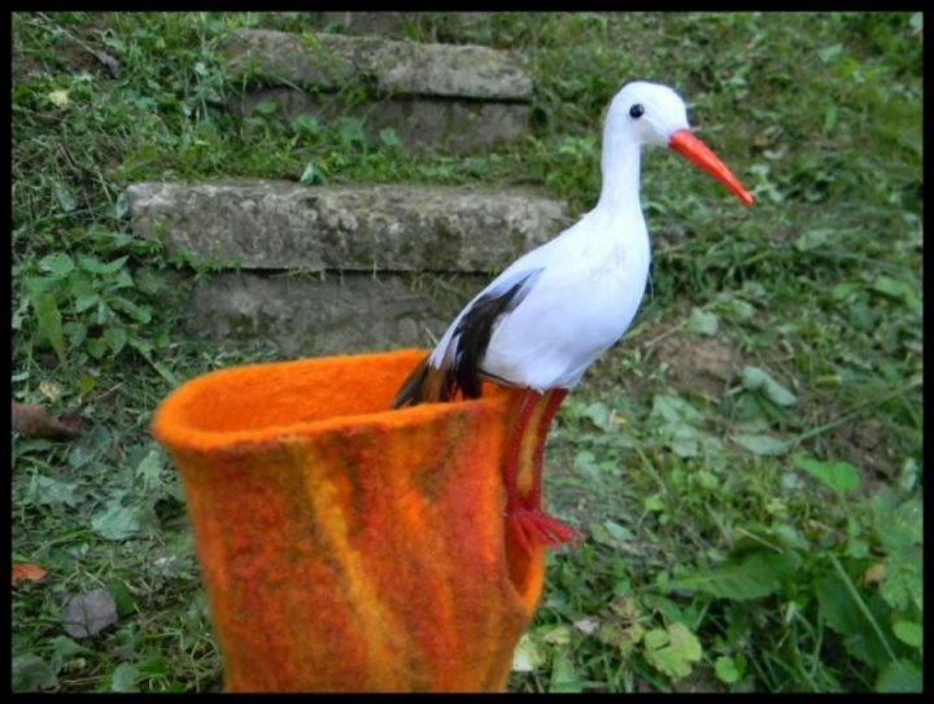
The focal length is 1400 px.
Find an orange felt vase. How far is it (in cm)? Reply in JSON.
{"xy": [352, 529], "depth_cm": 50.9}
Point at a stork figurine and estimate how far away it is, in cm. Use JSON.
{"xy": [563, 300], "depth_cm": 51.7}
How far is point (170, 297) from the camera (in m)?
0.756
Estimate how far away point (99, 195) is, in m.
0.758
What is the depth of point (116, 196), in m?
0.758
